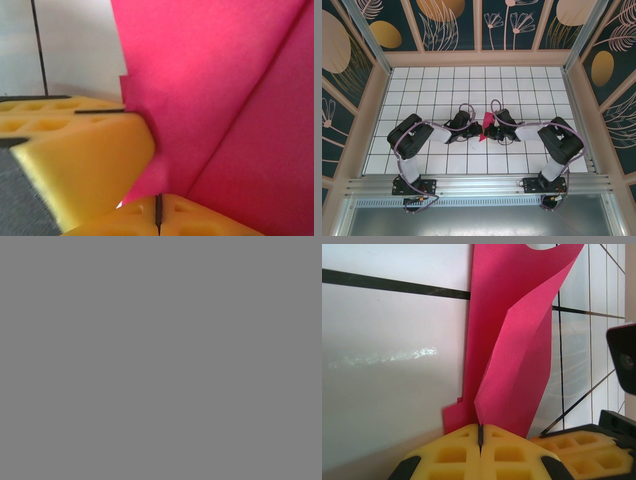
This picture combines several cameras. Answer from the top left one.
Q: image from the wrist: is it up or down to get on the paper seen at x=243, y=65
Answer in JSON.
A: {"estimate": "up"}
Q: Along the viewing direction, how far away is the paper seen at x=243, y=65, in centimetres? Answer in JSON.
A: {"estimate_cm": 6.9}
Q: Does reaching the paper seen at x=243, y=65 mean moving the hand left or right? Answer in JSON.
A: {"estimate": "right"}
